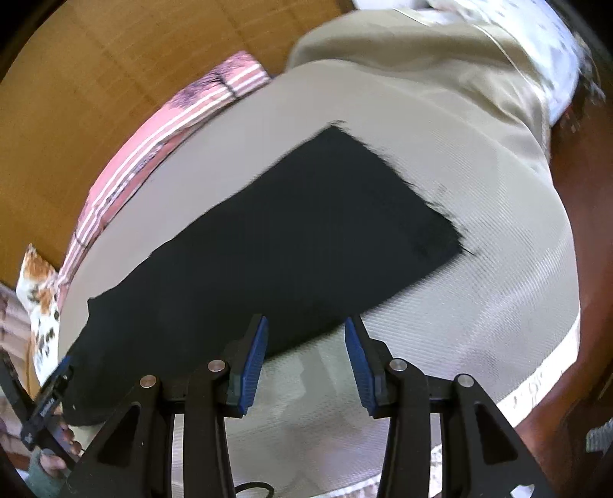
How far does the camera sit from point <385, 243> in cm? 17
Guess how far point <412, 248> is from the lens. (Unit: cm) 16
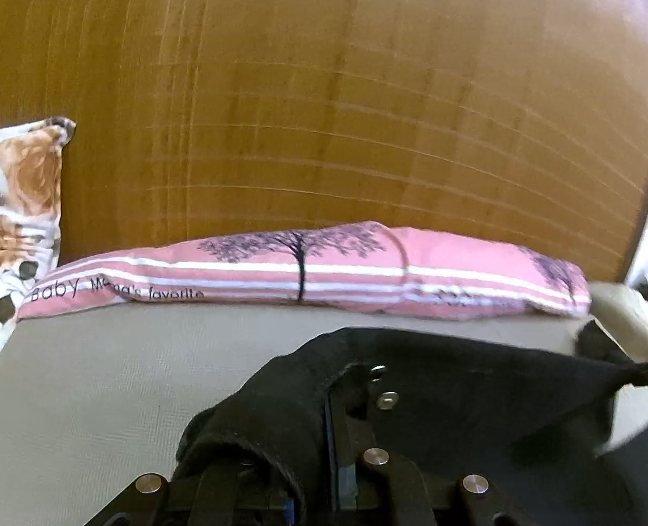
How far does the camera sit from point <363, 502> in cm? 6
Guess how far point <98, 194> is from the lens. (Unit: cm) 47
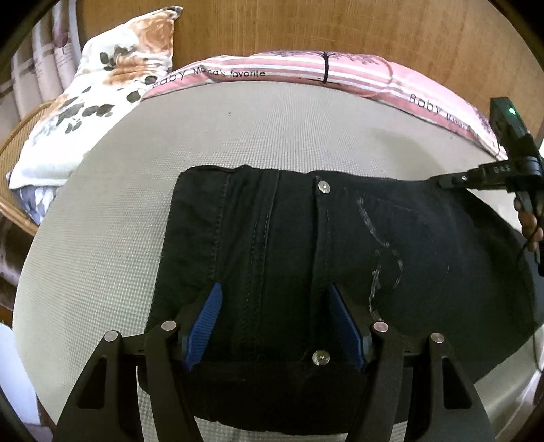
How far does the camera sit from point <209, 261> in cm? 12
Guess how far point <320, 181> is from the lens. (Unit: cm) 15
